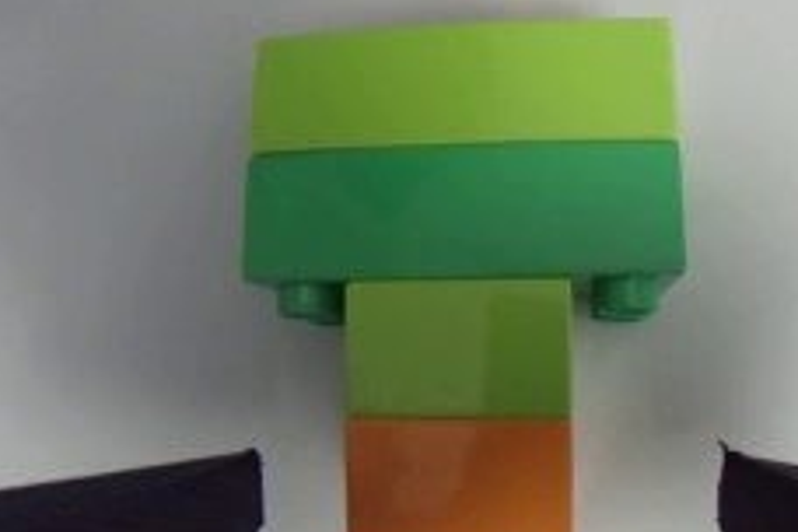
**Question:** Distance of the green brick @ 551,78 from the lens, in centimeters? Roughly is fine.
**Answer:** 11 centimeters

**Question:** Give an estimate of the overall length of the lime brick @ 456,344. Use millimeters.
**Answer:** 30 millimeters

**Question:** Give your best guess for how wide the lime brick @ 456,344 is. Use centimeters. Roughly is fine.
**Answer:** 2 centimeters

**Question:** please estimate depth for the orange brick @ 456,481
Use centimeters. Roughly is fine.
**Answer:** 11 centimeters

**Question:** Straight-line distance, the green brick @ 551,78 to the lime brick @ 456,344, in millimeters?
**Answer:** 40 millimeters

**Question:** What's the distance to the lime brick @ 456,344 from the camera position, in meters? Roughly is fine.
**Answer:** 0.11 meters

